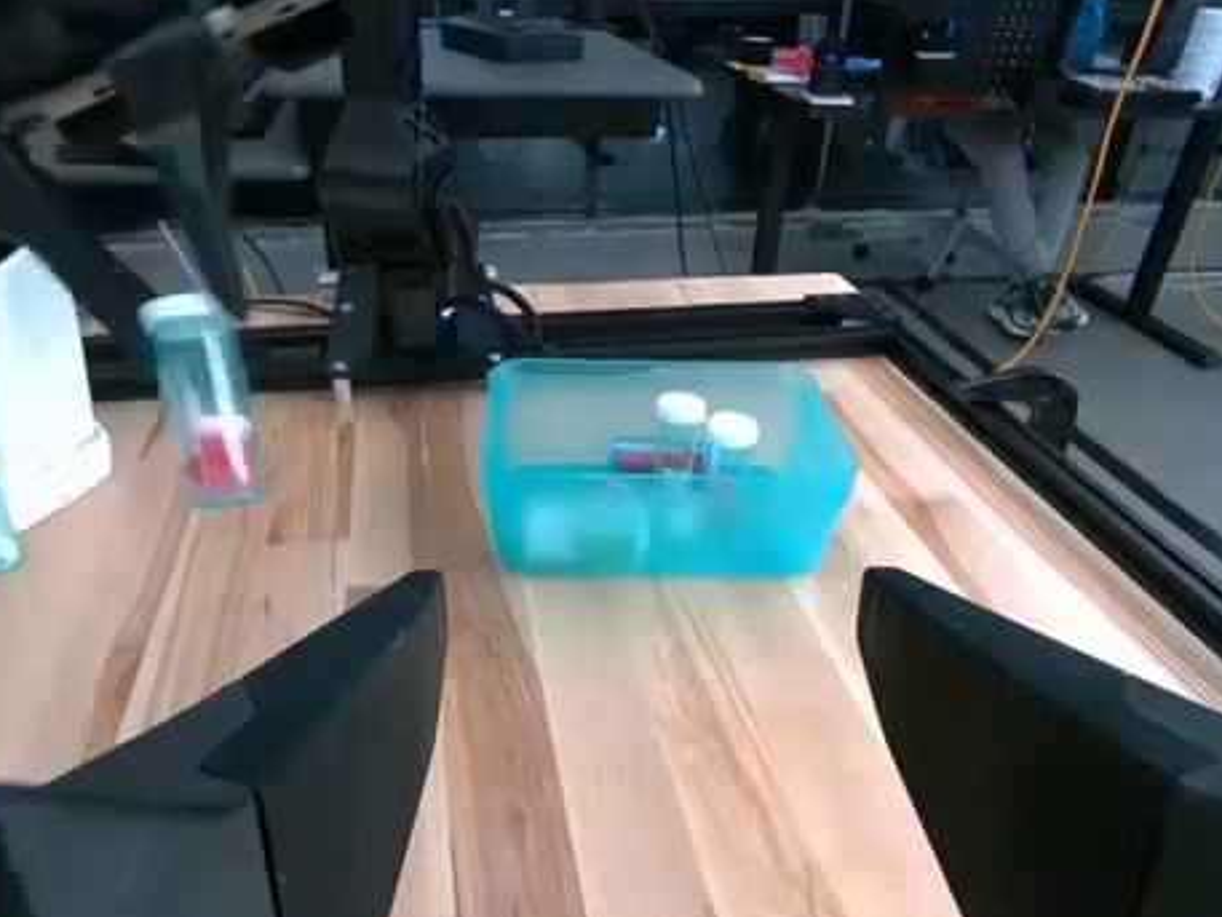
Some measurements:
Operator: Teleop here, how wide is the teal bin near (592, 522) so I can set the jaws? No need to be exact. Spell it out.
Robot: eighteen centimetres
Operator: Guess how far the bottle near (185, 322) is from the lens. No need to be exact. Spell it out.
Robot: twenty-four centimetres
